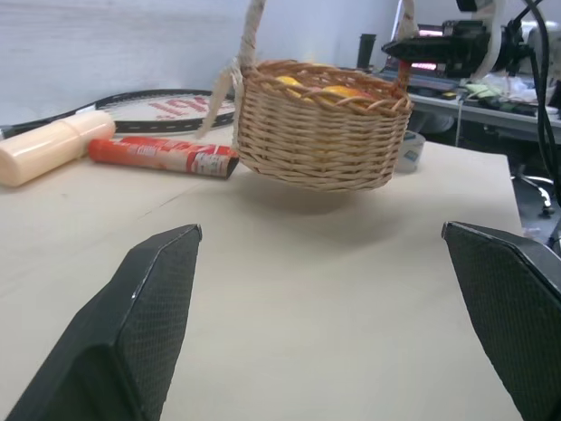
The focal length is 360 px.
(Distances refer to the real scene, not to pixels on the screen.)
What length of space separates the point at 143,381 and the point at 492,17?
1.439ft

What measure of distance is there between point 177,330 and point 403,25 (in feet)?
1.323

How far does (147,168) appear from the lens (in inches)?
19.11

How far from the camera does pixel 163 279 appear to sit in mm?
73

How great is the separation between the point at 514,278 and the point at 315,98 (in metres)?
0.290

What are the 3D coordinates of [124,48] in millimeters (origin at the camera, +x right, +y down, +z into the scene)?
(-321, -335, 731)

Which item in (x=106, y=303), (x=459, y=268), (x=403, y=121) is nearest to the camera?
(x=106, y=303)

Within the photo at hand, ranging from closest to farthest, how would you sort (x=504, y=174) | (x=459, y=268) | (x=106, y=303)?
(x=106, y=303)
(x=459, y=268)
(x=504, y=174)

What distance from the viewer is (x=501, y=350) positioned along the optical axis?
75 mm

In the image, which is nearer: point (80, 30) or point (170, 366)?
point (170, 366)

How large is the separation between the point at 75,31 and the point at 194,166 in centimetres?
41.1

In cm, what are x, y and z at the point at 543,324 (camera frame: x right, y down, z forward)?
(4.7, 2.0, 6.3)

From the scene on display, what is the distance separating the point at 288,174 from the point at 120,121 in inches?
13.89

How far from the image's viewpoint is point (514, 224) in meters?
0.443

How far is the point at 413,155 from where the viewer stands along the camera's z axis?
21.68 inches

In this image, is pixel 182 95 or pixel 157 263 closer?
pixel 157 263

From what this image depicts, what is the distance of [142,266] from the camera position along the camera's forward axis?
7.0 centimetres

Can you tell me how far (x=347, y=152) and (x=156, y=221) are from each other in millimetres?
210

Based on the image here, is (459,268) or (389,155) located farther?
(389,155)

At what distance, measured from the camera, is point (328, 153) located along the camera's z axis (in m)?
0.357

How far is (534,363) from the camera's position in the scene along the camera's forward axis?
0.065 metres

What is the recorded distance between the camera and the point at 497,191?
0.542 metres

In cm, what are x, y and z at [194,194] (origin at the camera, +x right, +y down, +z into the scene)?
(-10.3, -2.0, 43.5)
